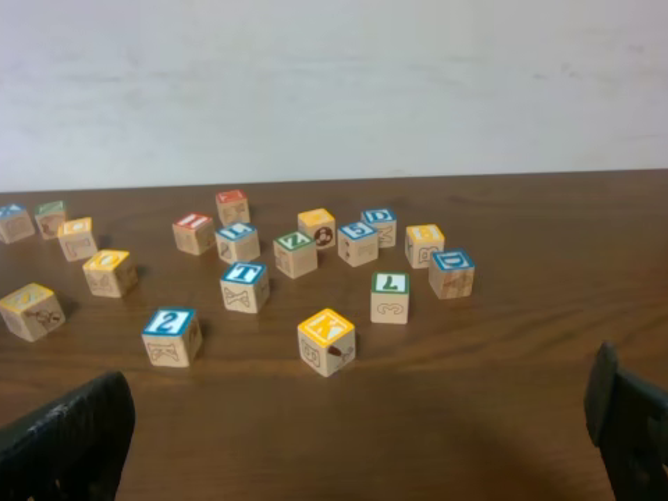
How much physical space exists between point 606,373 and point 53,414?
101 mm

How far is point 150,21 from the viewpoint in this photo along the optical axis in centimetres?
51.9

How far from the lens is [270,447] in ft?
0.90

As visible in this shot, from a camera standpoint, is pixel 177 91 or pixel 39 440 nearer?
pixel 39 440

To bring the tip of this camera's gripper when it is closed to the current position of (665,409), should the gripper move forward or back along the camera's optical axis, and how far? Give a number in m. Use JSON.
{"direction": "back", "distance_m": 0.025}

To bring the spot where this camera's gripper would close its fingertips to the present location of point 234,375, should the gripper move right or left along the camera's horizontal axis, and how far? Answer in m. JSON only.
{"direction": "left", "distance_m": 0.075}

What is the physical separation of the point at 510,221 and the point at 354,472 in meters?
0.35

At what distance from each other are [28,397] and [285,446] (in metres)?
0.18

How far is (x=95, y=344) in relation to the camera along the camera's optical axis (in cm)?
35.9

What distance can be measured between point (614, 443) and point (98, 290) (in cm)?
41.6

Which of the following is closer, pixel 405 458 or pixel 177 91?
pixel 405 458

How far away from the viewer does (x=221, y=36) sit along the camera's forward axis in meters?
0.53

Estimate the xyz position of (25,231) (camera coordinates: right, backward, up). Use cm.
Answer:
(-33.7, -50.7, 2.1)

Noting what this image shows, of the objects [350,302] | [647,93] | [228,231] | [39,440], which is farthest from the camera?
[647,93]

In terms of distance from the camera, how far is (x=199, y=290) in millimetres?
415

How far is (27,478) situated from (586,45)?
0.66 m

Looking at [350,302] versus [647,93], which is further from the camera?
[647,93]

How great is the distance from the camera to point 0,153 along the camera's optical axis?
0.59 metres

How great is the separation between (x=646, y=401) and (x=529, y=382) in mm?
257

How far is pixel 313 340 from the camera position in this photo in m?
0.31

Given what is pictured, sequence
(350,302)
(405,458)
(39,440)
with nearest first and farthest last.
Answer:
1. (39,440)
2. (405,458)
3. (350,302)

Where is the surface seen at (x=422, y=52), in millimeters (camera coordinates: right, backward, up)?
(108, -542, 241)

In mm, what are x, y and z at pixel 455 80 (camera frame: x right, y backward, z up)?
(154, -559, 214)

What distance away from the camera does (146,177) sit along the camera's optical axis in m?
0.61

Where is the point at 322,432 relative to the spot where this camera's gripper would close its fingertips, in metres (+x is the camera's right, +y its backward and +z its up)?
(-0.012, -0.187, -0.079)

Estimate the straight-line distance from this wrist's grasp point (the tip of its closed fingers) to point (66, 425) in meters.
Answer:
0.05

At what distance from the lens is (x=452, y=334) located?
0.35m
